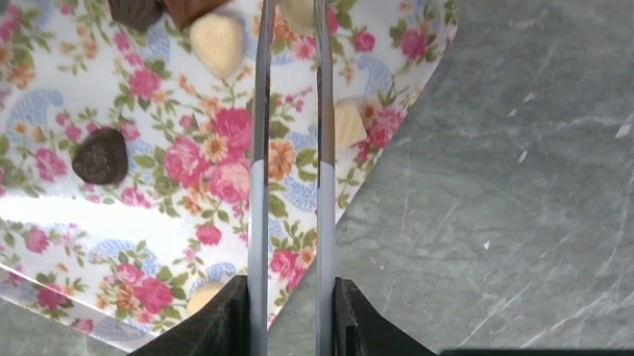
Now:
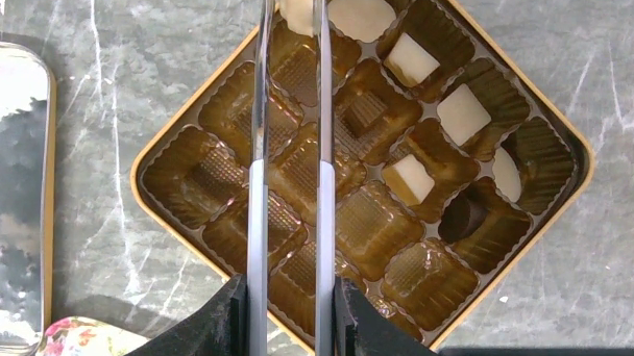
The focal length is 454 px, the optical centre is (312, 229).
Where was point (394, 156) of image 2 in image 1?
out of view
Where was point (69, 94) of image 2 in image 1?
out of view
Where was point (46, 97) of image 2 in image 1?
out of view
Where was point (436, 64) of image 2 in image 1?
out of view
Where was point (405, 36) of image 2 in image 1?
out of view
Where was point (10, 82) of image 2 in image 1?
out of view
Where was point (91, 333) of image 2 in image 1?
out of view
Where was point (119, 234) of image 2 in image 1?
out of view
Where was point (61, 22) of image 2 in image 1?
out of view
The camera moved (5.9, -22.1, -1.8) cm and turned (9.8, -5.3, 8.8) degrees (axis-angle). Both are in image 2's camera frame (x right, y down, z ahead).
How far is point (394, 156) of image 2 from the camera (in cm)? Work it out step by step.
In image 1: out of view, so can't triangulate
Depth by eye: about 25.9 cm
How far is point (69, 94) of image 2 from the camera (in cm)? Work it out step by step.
In image 1: out of view, so can't triangulate
Depth by eye: about 26.9 cm
